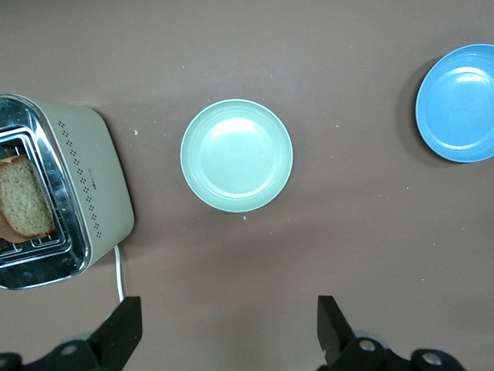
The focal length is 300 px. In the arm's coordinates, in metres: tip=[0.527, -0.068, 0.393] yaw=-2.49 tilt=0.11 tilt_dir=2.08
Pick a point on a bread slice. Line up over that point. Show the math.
Bread slice: pixel (26, 216)
Going straight down, the gripper lands at: (247, 180)
Error right in the image ≈ -0.270 m
Error up in the image ≈ -0.008 m
Image right, in the arm's axes = (cos(yaw), sin(yaw)) = (cos(-2.49), sin(-2.49)) = (-0.795, -0.606)
Image up, in the arm's axes = (-sin(yaw), cos(yaw)) = (0.606, -0.795)
Move = error right × image right + error up × image up = -0.270 × (-0.795, -0.606) + (-0.008) × (0.606, -0.795) = (0.210, 0.170) m
New position = tip + move = (0.527, -0.068) + (0.210, 0.170) = (0.737, 0.102) m
Distance to move = √(0.210² + 0.170²) = 0.270 m
Lined up already (within 0.02 m)? 0.270 ≥ 0.02, so no
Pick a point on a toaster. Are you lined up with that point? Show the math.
Toaster: pixel (64, 138)
Going straight down, the gripper lands at: (247, 180)
Error right in the image ≈ -0.236 m
Error up in the image ≈ 0.086 m
Image right, in the arm's axes = (cos(yaw), sin(yaw)) = (cos(-2.49), sin(-2.49)) = (-0.795, -0.606)
Image up, in the arm's axes = (-sin(yaw), cos(yaw)) = (0.606, -0.795)
Move = error right × image right + error up × image up = -0.236 × (-0.795, -0.606) + 0.086 × (0.606, -0.795) = (0.240, 0.075) m
New position = tip + move = (0.527, -0.068) + (0.240, 0.075) = (0.767, 0.007) m
Distance to move = √(0.240² + 0.075²) = 0.251 m
Lined up (within 0.02 m)? 0.251 ≥ 0.02, so no
